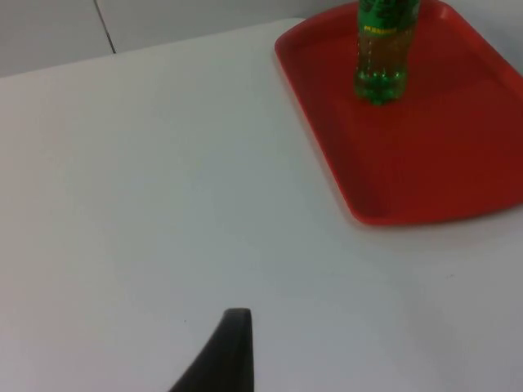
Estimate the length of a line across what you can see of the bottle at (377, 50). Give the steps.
True size ≈ 5.4 cm
Opposite edges: (358, 50), (407, 52)
Apparent size = √((407 - 358)² + (52 - 50)²) = 49 px
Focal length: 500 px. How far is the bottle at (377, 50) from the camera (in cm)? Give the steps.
Depth = focal length × true size / apparent size = 500 × 5.4 / 49 = 55.1 cm
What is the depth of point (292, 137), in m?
0.584
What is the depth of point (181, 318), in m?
0.448
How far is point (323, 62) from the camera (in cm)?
66.9
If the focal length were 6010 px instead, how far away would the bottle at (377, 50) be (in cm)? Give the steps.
Depth = focal length × true size / apparent size = 6010 × 5.4 / 49 = 662.3 cm
